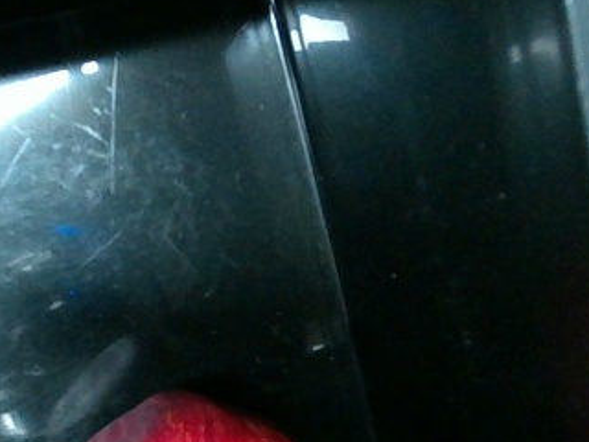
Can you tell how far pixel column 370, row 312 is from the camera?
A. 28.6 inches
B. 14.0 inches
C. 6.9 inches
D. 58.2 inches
C.
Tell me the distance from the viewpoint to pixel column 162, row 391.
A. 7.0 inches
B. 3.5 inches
A.
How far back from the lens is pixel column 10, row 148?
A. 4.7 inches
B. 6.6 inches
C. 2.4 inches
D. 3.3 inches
B.
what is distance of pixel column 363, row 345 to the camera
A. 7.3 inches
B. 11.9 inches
A.
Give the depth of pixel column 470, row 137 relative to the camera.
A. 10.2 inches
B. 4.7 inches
B.
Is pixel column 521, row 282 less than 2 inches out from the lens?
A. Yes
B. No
B.
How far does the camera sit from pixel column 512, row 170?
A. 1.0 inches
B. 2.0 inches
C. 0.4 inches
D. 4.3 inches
D.
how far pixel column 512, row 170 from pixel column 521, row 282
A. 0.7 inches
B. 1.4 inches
A.
